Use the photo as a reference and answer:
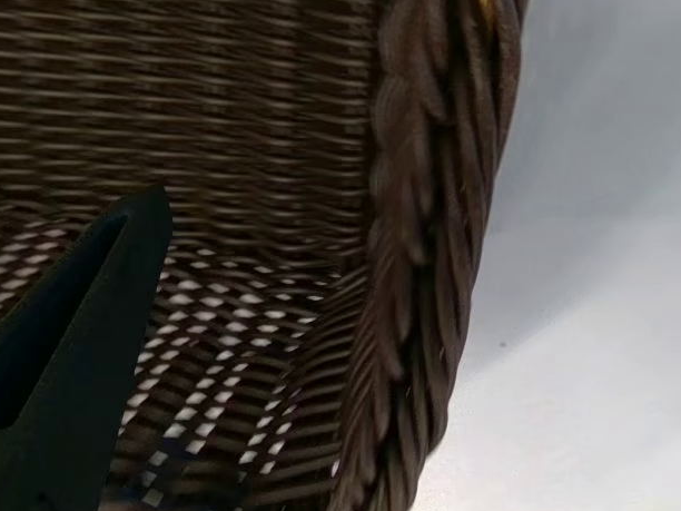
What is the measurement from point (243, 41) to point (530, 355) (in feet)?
0.51

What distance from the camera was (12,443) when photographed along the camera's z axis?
0.254 feet

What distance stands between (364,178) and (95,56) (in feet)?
0.32

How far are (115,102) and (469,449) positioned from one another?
192 millimetres

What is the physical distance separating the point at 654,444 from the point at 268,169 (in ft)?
0.57

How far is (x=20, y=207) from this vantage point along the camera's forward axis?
0.26 metres

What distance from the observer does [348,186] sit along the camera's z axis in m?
0.24

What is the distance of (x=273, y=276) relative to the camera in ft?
0.82

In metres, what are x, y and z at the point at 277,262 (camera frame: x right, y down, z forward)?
(-0.022, 0.002, 0.253)

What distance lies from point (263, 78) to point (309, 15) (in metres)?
0.03

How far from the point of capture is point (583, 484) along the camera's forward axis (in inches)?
11.11

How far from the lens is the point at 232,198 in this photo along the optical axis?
24.8cm

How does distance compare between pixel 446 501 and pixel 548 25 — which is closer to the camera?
pixel 548 25

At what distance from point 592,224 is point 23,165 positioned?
0.20 metres

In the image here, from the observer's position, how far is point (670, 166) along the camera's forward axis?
0.23m

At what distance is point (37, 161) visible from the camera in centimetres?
25.4

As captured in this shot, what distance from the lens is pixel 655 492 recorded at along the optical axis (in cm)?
27.1

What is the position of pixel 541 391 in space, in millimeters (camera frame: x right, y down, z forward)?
(78, 52, 276)

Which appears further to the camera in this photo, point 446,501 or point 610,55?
point 446,501

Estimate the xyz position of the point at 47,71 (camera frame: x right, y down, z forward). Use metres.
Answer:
(-0.097, -0.061, 0.240)
